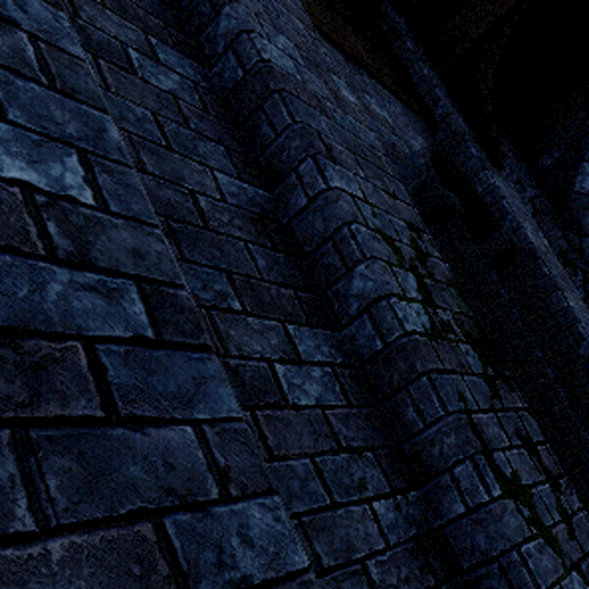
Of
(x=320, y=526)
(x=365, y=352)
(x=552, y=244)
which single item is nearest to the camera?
(x=320, y=526)

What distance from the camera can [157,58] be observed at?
10.1 ft

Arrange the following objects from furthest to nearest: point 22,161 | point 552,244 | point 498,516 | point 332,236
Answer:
point 552,244
point 332,236
point 498,516
point 22,161

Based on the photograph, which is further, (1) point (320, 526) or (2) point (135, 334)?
(1) point (320, 526)

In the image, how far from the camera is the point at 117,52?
2854 mm

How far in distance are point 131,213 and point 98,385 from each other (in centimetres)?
56

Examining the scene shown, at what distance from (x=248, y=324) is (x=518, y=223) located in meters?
4.70

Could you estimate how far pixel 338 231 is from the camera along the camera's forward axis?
2.80 metres

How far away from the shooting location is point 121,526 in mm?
1082

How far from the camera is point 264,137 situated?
313 centimetres

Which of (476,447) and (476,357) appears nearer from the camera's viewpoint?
(476,447)

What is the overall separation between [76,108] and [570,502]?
2.45 meters

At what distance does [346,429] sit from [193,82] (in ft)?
5.88

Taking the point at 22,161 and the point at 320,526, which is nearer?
the point at 22,161

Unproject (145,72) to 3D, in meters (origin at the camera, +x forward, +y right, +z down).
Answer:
(2.92, -0.56, -0.85)

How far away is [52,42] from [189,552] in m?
1.41

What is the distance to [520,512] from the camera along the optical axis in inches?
88.1

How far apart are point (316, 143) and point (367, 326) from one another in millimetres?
897

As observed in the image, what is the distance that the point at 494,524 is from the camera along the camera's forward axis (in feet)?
7.05

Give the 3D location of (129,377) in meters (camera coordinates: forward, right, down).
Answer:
(1.32, -0.32, 0.18)

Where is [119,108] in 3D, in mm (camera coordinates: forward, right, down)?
(2591, -595, -633)

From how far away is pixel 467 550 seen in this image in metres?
2.20

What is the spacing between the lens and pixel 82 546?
3.32 ft
